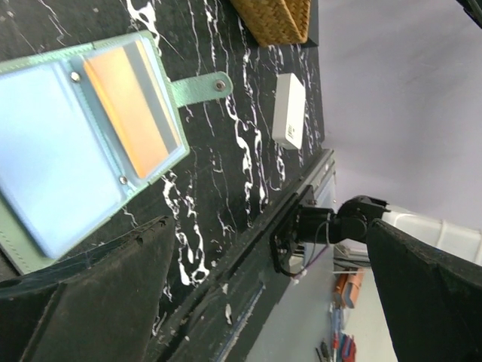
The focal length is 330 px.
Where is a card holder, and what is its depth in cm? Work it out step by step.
Pixel: (72, 133)
Edges: (32, 57), (138, 192)
Size in the image = sqrt((138 - 32)**2 + (192 - 57)**2) = 172 px
True size ~ 10.3 cm
Depth = focal length * true size / size in the image = 330 * 10.3 / 172 = 19.8 cm
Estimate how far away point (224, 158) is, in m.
0.358
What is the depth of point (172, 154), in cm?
26.8
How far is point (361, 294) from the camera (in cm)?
96.0
